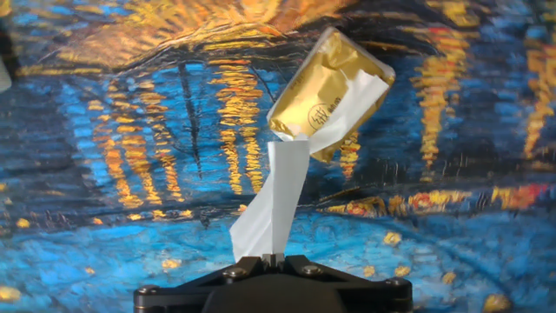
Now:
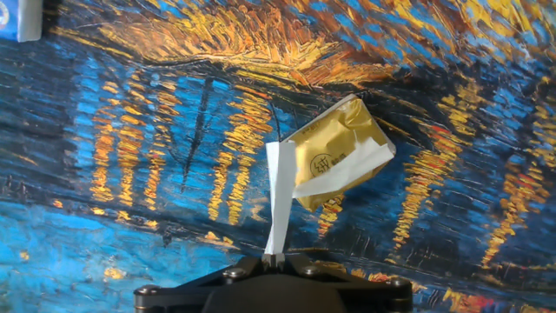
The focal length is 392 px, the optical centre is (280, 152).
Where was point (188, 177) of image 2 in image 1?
[201, 163]
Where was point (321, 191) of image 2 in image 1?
[326, 144]
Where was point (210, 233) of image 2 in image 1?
[242, 206]
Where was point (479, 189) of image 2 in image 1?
[501, 79]
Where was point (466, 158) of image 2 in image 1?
[477, 51]
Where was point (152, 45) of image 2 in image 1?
[113, 52]
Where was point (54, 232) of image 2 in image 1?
[105, 245]
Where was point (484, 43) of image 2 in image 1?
out of view
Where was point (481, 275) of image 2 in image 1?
[527, 164]
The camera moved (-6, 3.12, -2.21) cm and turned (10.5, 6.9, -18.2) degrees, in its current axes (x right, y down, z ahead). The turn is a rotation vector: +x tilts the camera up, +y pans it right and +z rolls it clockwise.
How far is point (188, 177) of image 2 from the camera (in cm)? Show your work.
In image 1: (201, 163)
Lens distortion: small
Corrected for the turn = (201, 163) rotated by (-10.5, -6.9, 18.2) degrees = (138, 202)
Disparity in x = 138 - 188 = -50 px
Pixels from centre = 138 - 280 = -142 px
Depth = (focal length * move right - pixels from centre * move ahead) / disparity = (392 * (-6) - (-142) * (-2.21)) / (-50) = (-2352 - 313.82) / (-50) = -2665.82 / (-50) = 53.3 cm
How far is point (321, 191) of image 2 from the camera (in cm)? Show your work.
In image 1: (326, 144)
Lens distortion: small
Corrected for the turn = (326, 144) rotated by (-10.5, -6.9, 18.2) degrees = (268, 223)
Disparity in x = 268 - 321 = -53 px
Pixels from centre = 268 - 280 = -12 px
Depth = (focal length * move right - pixels from centre * move ahead) / disparity = (392 * (-6) - (-12) * (-2.21)) / (-53) = (-2352 - 26.52) / (-53) = -2378.52 / (-53) = 44.9 cm
